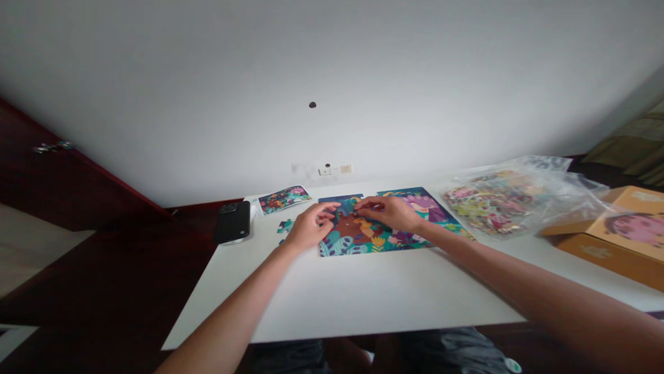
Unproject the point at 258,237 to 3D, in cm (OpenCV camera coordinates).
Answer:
(-18.4, 16.5, 42.4)

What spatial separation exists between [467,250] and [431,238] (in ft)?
0.17

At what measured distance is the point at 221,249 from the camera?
1.325 feet

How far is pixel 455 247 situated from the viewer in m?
0.29

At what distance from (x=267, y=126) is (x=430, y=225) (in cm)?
136.3

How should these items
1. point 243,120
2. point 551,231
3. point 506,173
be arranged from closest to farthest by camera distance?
point 551,231 → point 506,173 → point 243,120

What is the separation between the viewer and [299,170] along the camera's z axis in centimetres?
146.4

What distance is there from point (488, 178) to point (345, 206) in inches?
15.43

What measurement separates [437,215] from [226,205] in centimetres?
55.8

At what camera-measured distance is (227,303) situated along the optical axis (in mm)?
258

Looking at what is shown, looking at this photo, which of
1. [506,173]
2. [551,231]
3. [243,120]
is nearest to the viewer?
[551,231]

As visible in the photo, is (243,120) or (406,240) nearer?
(406,240)

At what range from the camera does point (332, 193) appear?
1584mm

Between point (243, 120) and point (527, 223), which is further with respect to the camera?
point (243, 120)

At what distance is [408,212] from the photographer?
0.34m

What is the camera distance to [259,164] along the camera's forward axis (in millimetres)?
1557

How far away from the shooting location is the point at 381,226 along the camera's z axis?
0.41 metres

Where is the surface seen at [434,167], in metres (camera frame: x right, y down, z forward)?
(0.838, -0.209, 1.496)

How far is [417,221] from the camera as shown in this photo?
0.33 m

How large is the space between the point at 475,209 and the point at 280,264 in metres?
0.43

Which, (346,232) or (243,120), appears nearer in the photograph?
(346,232)

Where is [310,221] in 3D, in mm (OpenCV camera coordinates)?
(-44, 92, 346)

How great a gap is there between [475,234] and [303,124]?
3.979 ft
